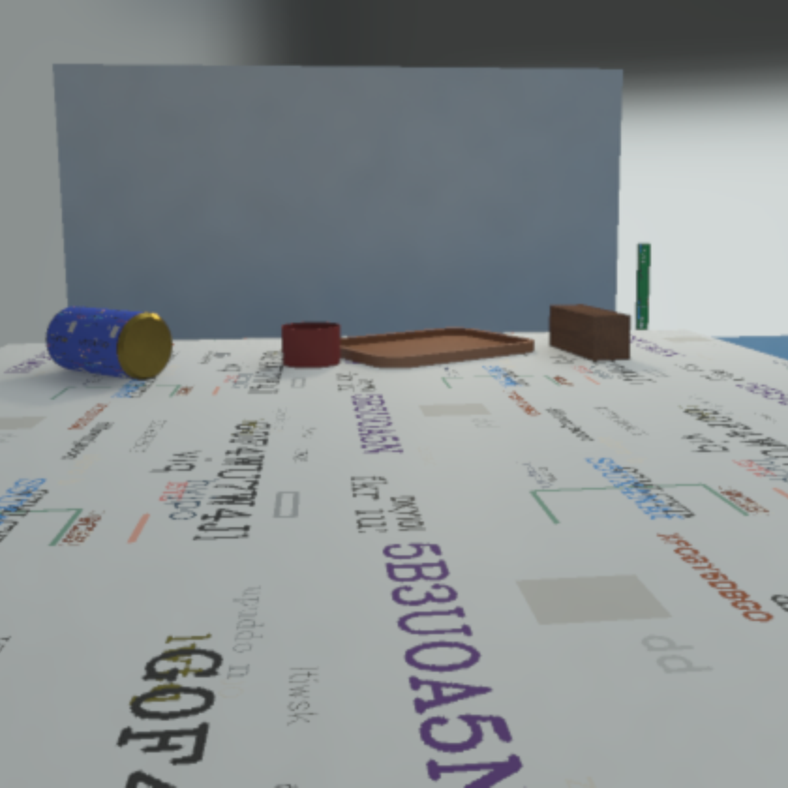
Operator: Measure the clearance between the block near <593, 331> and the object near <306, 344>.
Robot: 26 centimeters
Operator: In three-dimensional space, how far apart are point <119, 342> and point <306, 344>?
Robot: 19 centimeters
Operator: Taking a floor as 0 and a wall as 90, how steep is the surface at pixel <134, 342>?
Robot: 89 deg
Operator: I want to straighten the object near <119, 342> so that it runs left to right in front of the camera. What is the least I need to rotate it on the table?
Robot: 36 deg
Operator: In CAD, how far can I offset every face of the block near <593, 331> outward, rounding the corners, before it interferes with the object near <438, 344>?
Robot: 3 centimeters
